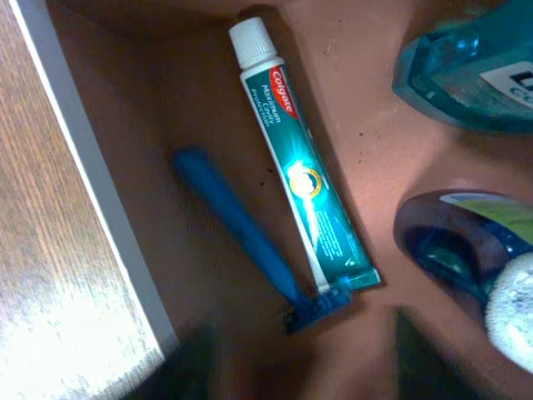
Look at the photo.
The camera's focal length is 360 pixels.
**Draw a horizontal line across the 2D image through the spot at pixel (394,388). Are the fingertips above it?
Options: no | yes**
yes

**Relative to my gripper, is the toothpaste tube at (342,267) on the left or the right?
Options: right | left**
right

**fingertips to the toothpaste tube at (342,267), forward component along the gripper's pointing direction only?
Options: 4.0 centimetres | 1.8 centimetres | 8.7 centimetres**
8.7 centimetres

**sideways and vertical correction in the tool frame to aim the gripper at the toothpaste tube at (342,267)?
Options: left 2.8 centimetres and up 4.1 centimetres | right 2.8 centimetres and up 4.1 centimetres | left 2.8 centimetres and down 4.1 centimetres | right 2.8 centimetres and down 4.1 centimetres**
right 2.8 centimetres and down 4.1 centimetres

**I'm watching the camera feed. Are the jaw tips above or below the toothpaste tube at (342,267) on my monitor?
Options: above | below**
below

